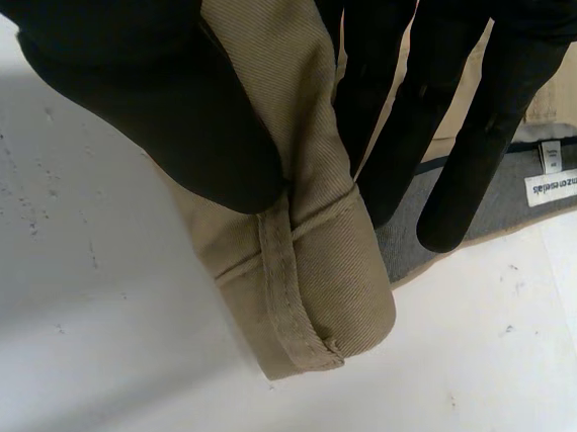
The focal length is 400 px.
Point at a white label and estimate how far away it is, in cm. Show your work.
Location: (550, 187)
Endpoints: (555, 173), (562, 198)
Span in the image = √((562 - 555)² + (198 - 173)²) = 26 px
Physical span ≈ 1.7 cm
Depth = focal length · physical span / span in the image = 400 · 1.7 / 26 = 26.2 cm
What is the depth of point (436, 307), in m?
0.193
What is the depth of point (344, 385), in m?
0.164
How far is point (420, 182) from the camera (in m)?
0.187
